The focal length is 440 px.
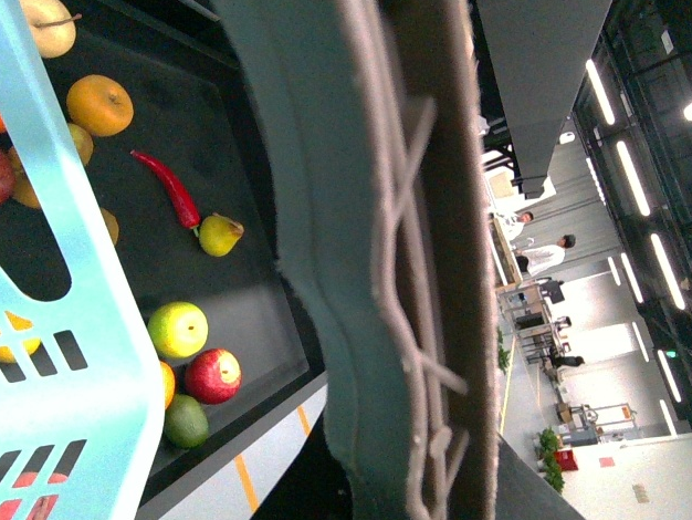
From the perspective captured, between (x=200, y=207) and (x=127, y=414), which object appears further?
(x=200, y=207)

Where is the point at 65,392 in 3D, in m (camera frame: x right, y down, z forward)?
(-0.147, 0.069, 0.229)

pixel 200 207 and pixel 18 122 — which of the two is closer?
pixel 18 122

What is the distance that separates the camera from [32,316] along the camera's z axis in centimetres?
23.7

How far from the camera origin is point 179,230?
0.71 metres

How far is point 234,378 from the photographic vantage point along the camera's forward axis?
2.059ft

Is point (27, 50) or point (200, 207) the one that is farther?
point (200, 207)

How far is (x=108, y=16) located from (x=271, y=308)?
54.9 cm

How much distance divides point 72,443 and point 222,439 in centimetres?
42.4

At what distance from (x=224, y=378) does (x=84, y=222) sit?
1.470ft

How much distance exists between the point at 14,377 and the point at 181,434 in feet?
1.15

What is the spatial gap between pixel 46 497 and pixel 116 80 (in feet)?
2.19

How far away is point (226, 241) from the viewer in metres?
0.74

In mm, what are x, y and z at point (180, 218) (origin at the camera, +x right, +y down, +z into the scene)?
(-268, -67, 713)

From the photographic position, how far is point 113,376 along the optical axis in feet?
0.74

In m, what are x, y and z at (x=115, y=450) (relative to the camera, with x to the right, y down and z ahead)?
(-0.110, 0.091, 0.208)

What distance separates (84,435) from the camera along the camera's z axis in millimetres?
217

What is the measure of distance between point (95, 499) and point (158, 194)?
580 mm

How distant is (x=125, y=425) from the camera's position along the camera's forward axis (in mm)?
217

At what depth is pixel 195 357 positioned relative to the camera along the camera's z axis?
0.63 metres

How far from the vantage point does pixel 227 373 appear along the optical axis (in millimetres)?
620
